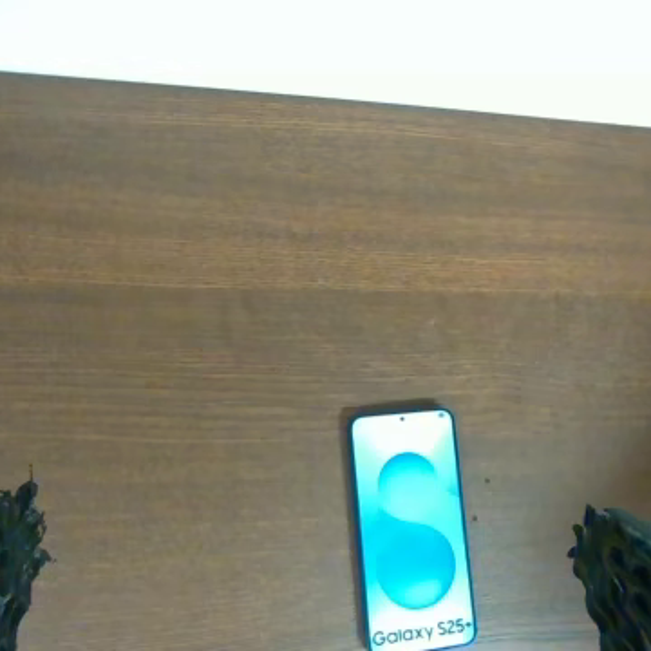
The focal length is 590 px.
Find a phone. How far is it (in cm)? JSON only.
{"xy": [404, 451], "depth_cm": 40.4}
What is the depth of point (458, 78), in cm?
43.2
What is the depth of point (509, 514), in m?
0.421
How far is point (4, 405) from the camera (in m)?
0.369
